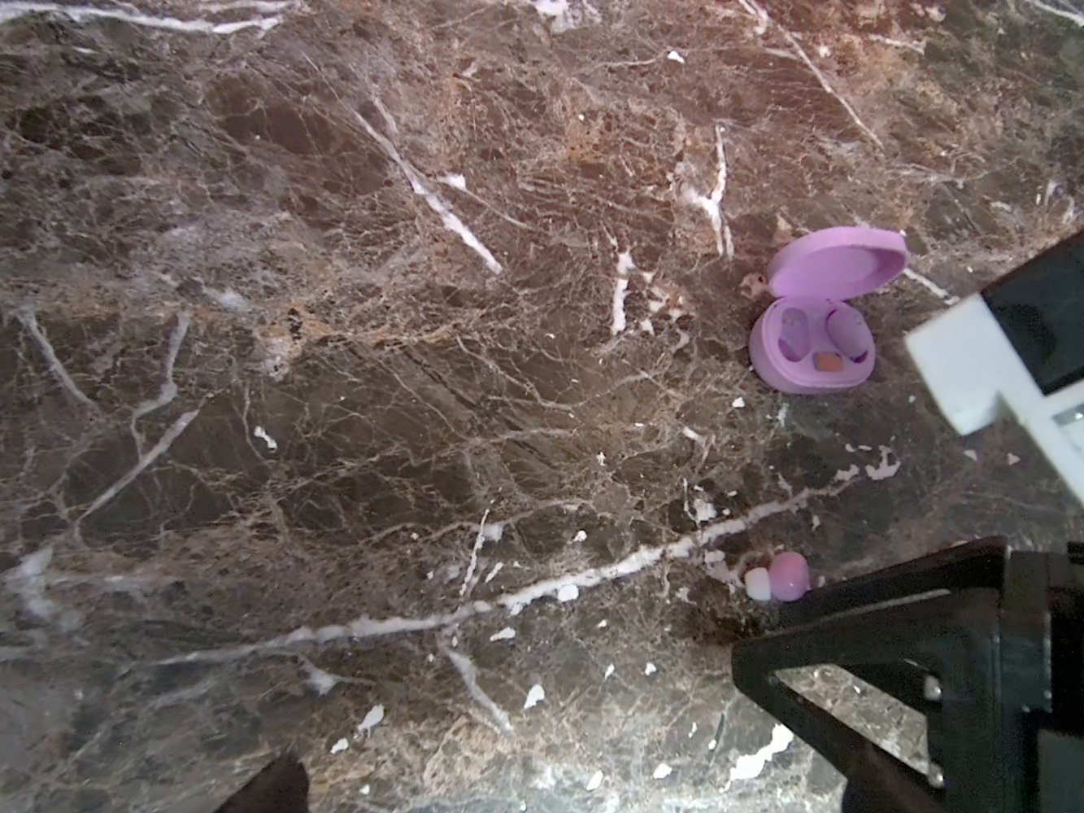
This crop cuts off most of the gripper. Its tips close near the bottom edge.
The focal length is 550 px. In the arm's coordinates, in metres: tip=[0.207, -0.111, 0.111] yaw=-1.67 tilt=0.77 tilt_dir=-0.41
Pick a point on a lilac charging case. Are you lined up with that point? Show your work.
Lilac charging case: at (832, 266)
Where the gripper would land if lowered straight down: (480, 709)
Error right in the picture: about 0.133 m
Error up in the picture: about 0.159 m
Picture right, in the arm's axes = (cos(yaw), sin(yaw)) = (cos(-1.67), sin(-1.67)) = (-0.099, -0.995)
Picture up, in the arm's axes = (-sin(yaw), cos(yaw)) = (0.995, -0.099)
Move = error right * picture right + error up * picture up = 0.133 * (-0.099, -0.995) + 0.159 * (0.995, -0.099) = (0.145, -0.148) m
Goal = tip + move = (0.207, -0.111) + (0.145, -0.148) = (0.352, -0.259) m
Length of the move = sqrt(0.145^2 + (-0.148)^2) = 0.207 m
Lined up (within 0.02 m)? 0.207 >= 0.02, so no
